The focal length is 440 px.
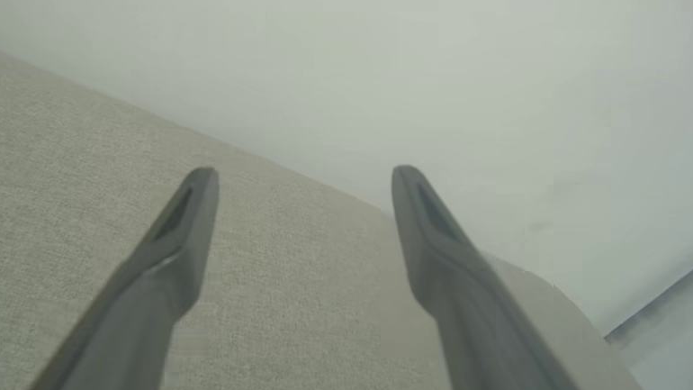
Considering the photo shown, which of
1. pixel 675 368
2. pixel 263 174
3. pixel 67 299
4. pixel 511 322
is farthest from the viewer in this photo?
pixel 675 368

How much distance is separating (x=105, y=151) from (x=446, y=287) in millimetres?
332

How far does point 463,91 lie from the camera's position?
2.208ft

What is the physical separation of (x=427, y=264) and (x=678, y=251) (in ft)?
4.011

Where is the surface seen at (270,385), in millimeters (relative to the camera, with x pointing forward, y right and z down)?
(267, -46, 112)

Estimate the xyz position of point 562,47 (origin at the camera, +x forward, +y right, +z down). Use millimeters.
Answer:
(662, 327, -225)

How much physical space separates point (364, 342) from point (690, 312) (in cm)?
113.5

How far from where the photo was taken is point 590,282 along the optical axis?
3.428 ft

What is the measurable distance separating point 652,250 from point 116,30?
3.766ft

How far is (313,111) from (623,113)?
1.784 feet

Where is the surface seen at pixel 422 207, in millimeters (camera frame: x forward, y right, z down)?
(90, 15, 2)

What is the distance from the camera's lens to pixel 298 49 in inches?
22.63

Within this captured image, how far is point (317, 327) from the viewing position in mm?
326

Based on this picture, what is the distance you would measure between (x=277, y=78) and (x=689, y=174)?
847 mm

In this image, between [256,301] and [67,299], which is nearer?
[67,299]

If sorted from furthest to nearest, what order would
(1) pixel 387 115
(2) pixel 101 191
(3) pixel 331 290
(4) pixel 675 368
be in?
(4) pixel 675 368 > (1) pixel 387 115 > (3) pixel 331 290 > (2) pixel 101 191

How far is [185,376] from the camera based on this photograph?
240 mm

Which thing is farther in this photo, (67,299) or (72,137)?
(72,137)

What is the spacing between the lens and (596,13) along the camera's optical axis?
64.2 cm

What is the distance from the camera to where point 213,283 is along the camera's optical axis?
0.297 meters

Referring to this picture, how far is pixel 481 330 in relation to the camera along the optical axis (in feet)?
0.225

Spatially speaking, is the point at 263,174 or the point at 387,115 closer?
the point at 263,174

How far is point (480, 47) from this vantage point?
63.4cm
